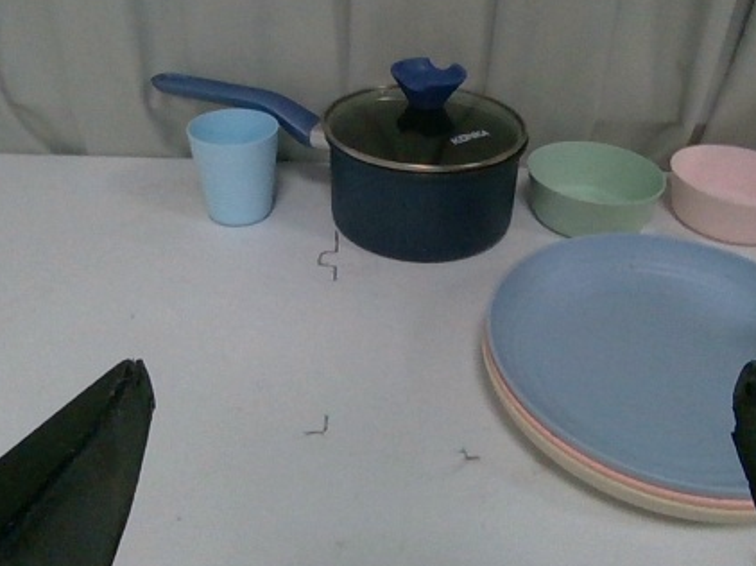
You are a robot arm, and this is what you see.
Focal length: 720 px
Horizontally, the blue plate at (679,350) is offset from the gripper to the right.
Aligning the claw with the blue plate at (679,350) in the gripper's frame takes 8 in to the right and 10 in down.
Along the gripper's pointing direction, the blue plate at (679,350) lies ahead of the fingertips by 11 in.
